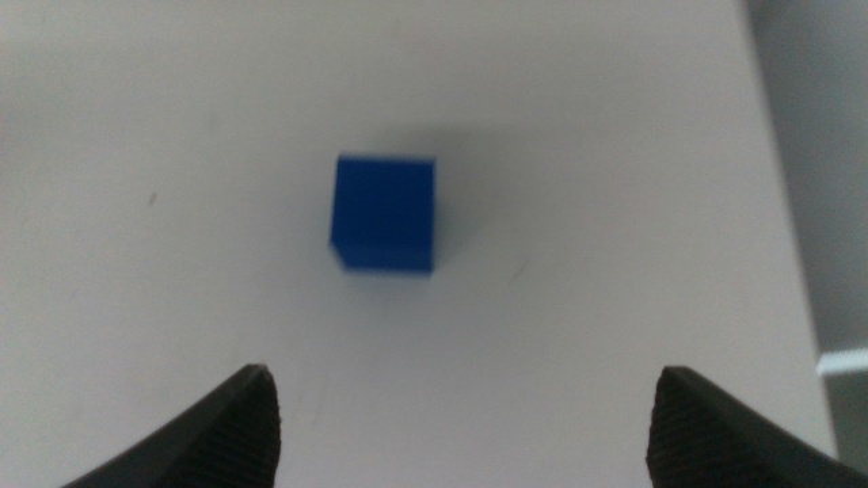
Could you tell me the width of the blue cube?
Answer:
49 mm
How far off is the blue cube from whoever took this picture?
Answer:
297 mm
